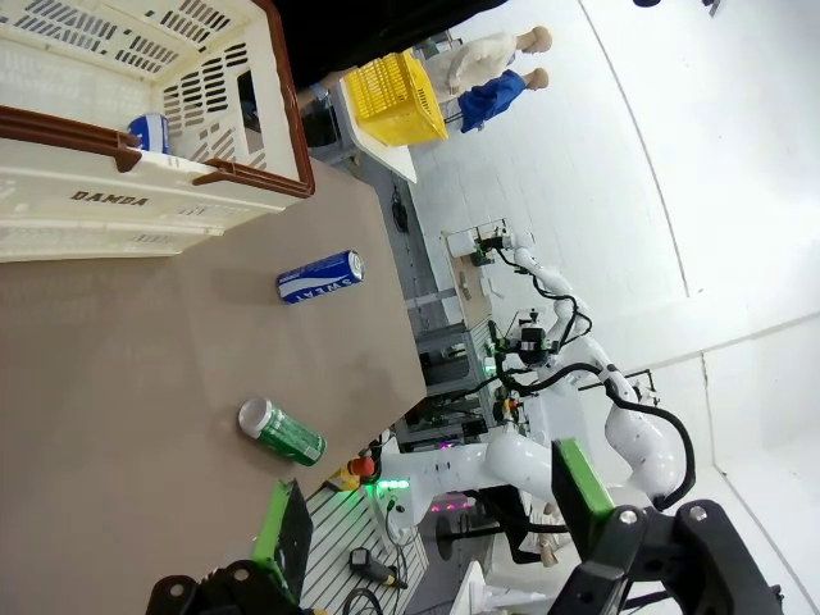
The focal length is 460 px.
Question: How far does the basket at (128, 191) sit from the green can at (281, 432)? No need to be exact.
Answer: ~37cm

Question: What's the depth of the green can at (281, 432) in this frame? No need to be exact.
Answer: ~57cm

Question: how long is the thing, the blue can at (320, 277)
No need to be exact.
Answer: ~14cm

Question: Does the blue can at (320, 277) surpass 10cm in width? True or false?
Answer: False

Question: Looking at this photo, what's the depth of the basket at (128, 191)? No need to be exact.
Answer: ~29cm

Question: The blue can at (320, 277) — depth? No need to be exact.
Answer: ~70cm

